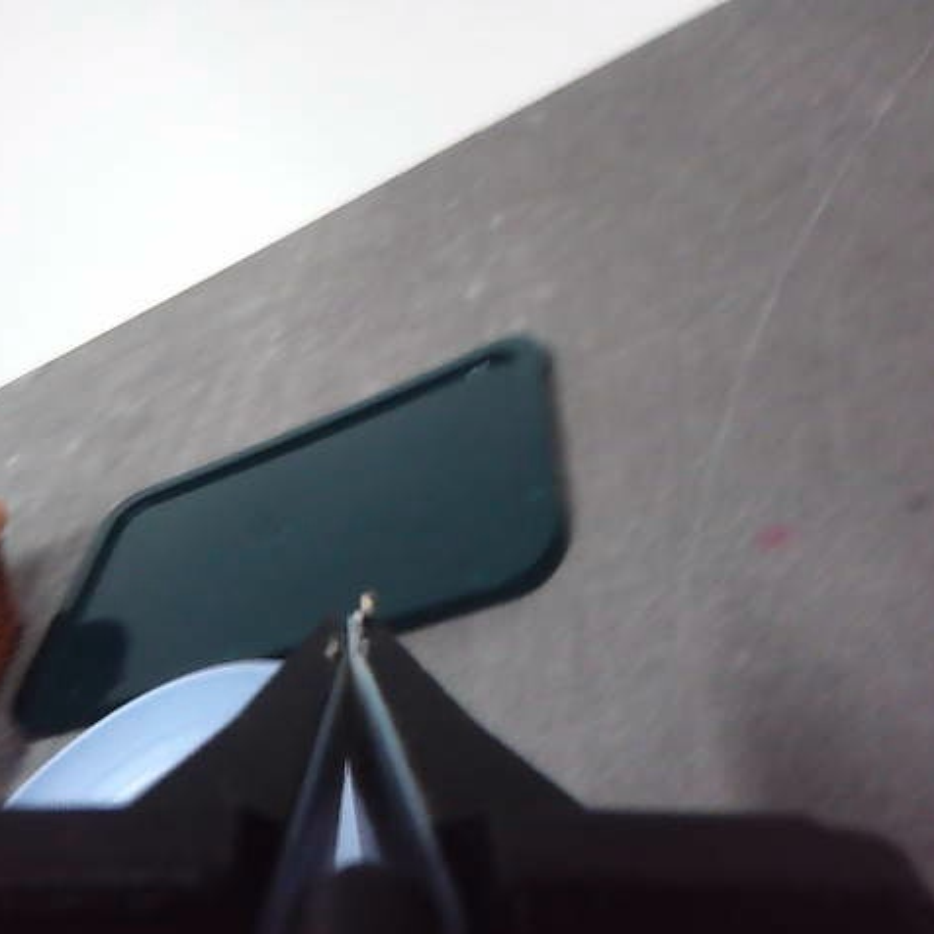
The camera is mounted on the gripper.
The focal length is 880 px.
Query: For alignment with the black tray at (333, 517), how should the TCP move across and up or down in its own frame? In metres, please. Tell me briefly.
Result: The gripper should go 0.007 meters left and 0.088 meters down.
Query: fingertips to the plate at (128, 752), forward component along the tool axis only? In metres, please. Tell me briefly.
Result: Close to 0.139 meters.
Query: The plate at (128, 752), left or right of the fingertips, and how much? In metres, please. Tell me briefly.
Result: For the plate at (128, 752): 0.075 meters left.
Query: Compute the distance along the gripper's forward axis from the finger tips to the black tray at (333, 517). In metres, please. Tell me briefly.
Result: 0.248 meters more.
